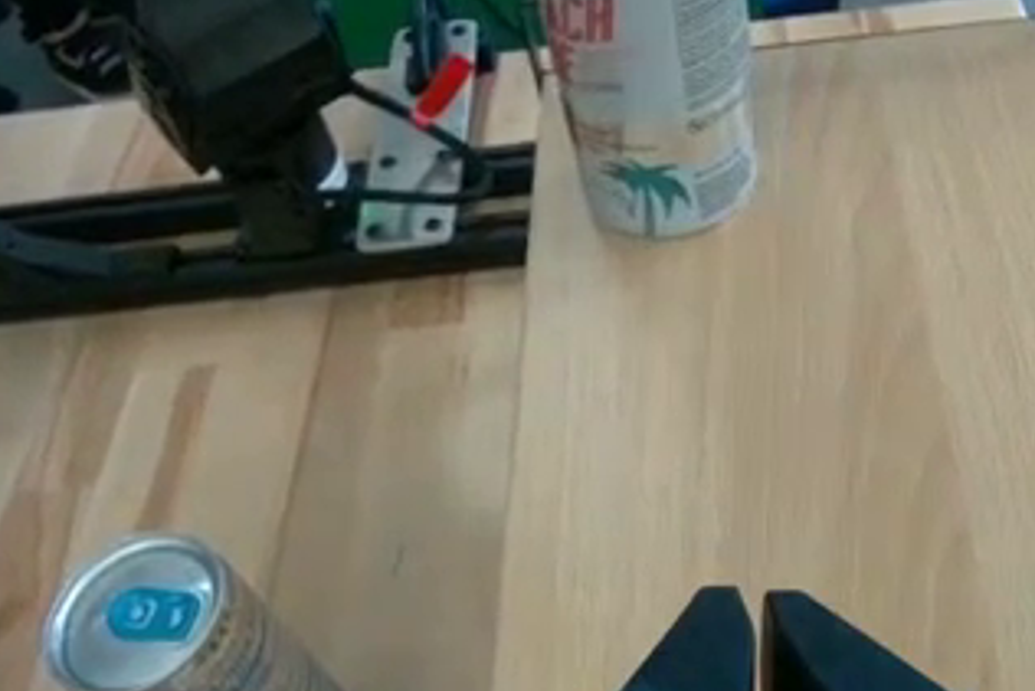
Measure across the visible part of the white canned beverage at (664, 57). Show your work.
Actual span ≈ 5.6 cm
Endpoints: (556, 62), (752, 53)
Span in pixels = √((752 - 556)² + (62 - 53)²) = 196 px
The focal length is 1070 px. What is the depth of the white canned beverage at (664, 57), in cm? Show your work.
Depth = focal length · actual span / span in pixels = 1070 · 5.6 / 196 = 30.6 cm
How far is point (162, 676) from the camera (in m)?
0.287
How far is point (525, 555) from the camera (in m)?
0.279
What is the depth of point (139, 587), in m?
0.301
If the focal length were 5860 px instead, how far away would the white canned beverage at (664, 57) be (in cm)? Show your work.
Depth = focal length · actual span / span in pixels = 5860 · 5.6 / 196 = 167.4 cm
